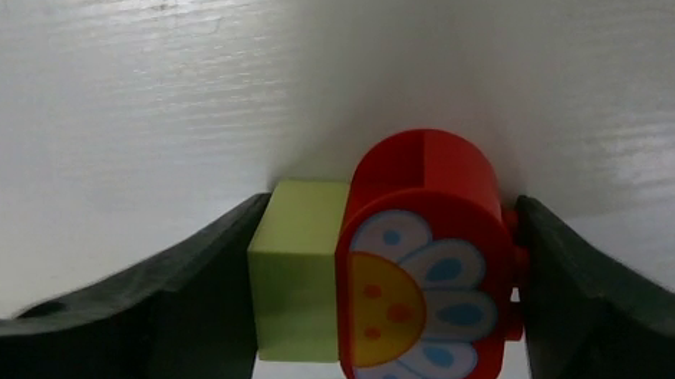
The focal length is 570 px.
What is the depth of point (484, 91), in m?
0.133
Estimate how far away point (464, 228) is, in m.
0.112
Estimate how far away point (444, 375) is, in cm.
12.2
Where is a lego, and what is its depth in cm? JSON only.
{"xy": [290, 253], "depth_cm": 11.6}
